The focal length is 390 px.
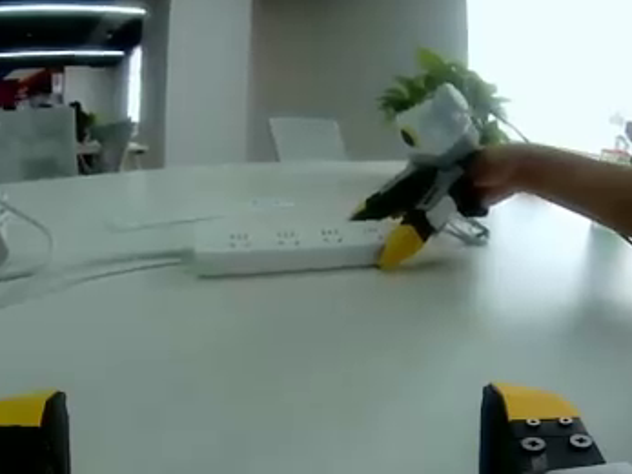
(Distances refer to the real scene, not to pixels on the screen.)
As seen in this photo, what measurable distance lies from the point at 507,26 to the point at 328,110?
151.6cm

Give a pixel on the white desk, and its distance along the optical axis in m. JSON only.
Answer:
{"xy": [266, 381], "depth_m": 0.193}

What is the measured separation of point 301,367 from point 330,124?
5.394ft

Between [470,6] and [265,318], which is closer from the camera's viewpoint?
[265,318]

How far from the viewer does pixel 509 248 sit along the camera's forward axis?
471 mm

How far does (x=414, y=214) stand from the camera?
378 millimetres

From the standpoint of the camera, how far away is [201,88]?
2.666 m

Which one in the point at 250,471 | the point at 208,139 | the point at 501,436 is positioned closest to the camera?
the point at 501,436

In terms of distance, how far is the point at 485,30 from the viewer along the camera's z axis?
6.325ft

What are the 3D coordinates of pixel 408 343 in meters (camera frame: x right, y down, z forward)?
(0.062, 0.070, 0.242)

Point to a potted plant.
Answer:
(441, 86)

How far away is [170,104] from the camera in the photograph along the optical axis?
254.5cm

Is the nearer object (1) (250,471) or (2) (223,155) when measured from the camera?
(1) (250,471)

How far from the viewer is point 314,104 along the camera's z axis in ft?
9.772

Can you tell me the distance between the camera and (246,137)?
300.8cm

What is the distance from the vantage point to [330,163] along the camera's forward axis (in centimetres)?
118.5

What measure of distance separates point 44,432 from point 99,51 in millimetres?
4973

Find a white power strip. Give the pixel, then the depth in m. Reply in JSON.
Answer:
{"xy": [288, 247], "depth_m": 0.337}

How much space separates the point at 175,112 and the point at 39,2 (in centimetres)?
230.1

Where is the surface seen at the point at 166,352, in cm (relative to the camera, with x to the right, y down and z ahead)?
(-8.3, 6.8, 20.1)
